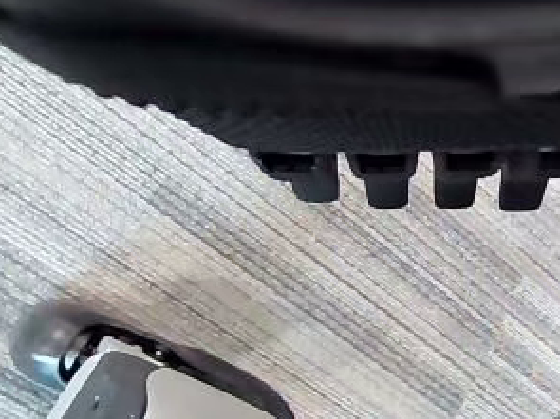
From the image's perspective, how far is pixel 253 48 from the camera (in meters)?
0.05

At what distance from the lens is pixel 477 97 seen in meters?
0.05

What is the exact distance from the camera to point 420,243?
46.9cm

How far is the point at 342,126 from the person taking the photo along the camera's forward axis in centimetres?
6.5

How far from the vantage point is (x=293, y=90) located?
0.183 feet

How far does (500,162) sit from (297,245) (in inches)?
13.81

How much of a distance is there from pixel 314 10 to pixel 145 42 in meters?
0.01

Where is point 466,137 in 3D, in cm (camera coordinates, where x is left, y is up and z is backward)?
(-2.2, 0.9, -6.6)

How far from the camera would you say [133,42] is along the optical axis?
5.3 cm

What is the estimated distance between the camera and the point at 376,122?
0.06 m

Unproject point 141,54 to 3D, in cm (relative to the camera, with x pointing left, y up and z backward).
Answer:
(1.1, 1.3, -5.5)

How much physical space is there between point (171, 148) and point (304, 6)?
16.08 inches

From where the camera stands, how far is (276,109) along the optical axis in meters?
0.06

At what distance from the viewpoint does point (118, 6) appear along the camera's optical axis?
50 mm

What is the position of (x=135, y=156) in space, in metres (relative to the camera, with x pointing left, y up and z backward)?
(0.097, 0.036, -0.443)
